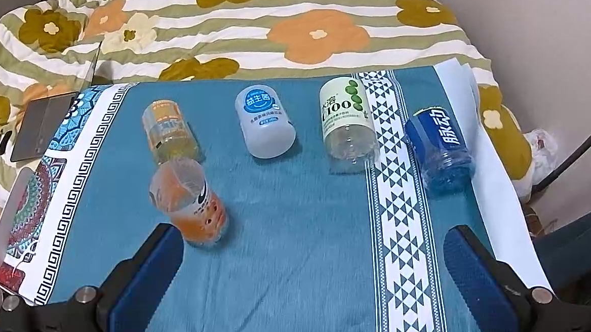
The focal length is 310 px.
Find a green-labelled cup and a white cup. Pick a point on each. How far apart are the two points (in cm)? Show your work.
Green-labelled cup: at (348, 119), depth ≈ 34.5 cm
White cup: at (265, 124), depth ≈ 34.6 cm
Offset across the image ≈ 9.3 cm
Depth offset = 34.6 − 34.5 = 0.1 cm
Total distance = √(offset across the image² + depth offset²) = √(9.3² + 0.1²) = 9.3 cm
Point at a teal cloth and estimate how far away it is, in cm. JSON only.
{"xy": [300, 225], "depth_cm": 33.0}
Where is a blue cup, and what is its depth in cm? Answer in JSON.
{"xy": [442, 147], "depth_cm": 32.0}
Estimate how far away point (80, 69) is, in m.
0.852
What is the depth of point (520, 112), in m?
0.817
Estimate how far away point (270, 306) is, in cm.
27.3
